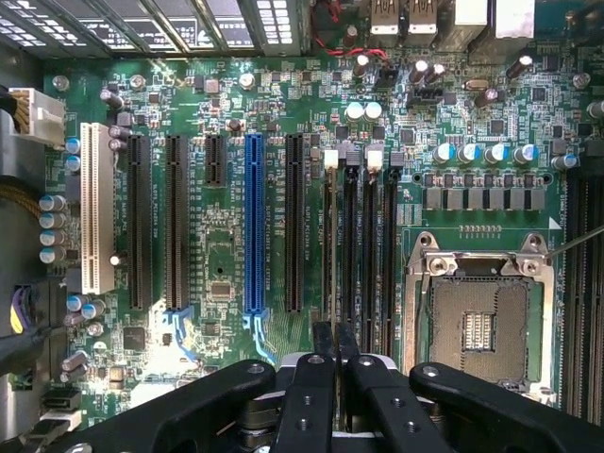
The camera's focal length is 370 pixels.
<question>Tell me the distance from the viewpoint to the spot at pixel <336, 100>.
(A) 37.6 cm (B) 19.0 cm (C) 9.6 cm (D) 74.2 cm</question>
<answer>B</answer>
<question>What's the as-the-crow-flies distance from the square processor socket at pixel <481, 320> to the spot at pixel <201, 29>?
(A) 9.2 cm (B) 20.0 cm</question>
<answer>B</answer>
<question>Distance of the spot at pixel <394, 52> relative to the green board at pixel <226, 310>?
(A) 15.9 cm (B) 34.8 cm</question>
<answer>A</answer>
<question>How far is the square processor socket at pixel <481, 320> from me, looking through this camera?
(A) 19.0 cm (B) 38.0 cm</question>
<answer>A</answer>
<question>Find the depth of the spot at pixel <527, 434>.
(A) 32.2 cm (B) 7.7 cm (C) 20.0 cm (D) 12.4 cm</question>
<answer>B</answer>
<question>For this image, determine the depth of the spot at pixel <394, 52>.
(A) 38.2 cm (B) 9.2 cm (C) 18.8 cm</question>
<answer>C</answer>
